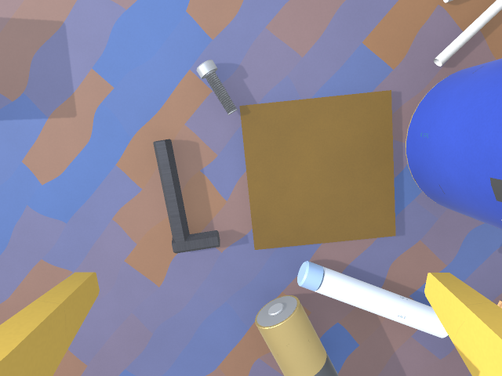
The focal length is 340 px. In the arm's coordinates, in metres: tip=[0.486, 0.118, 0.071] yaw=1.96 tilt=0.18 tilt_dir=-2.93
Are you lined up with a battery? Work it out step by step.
Battery: pixel (292, 338)
Spot straight below the gripper: (254, 209)
Error right in the image ≈ 0.018 m
Error up in the image ≈ -0.061 m
Image right, in the arm's axes = (cos(yaw), sin(yaw)) = (cos(1.96), sin(1.96)) = (-0.379, 0.925)
Image up, in the arm's axes = (-sin(yaw), cos(yaw)) = (-0.925, -0.379)
Move = error right · image right + error up · image up = 0.018 · (-0.379, 0.925) + (-0.061) · (-0.925, -0.379) = (0.050, 0.040) m
New position = tip + move = (0.486, 0.118) + (0.050, 0.040) = (0.536, 0.158) m
Length of the move = √(0.050² + 0.040²) = 0.064 m
Lined up (within 0.02 m)? 0.064 ≥ 0.02, so no
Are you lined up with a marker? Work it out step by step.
Marker: pixel (370, 298)
Spot straight below the gripper: (254, 209)
Error right in the image ≈ 0.060 m
Error up in the image ≈ -0.045 m
Image right, in the arm's axes = (cos(yaw), sin(yaw)) = (cos(1.96), sin(1.96)) = (-0.379, 0.925)
Image up, in the arm's axes = (-sin(yaw), cos(yaw)) = (-0.925, -0.379)
Move = error right · image right + error up · image up = 0.060 · (-0.379, 0.925) + (-0.045) · (-0.925, -0.379) = (0.019, 0.073) m
New position = tip + move = (0.486, 0.118) + (0.019, 0.073) = (0.505, 0.191) m
Length of the move = √(0.019² + 0.073²) = 0.075 m
Lined up (within 0.02 m)? 0.075 ≥ 0.02, so no
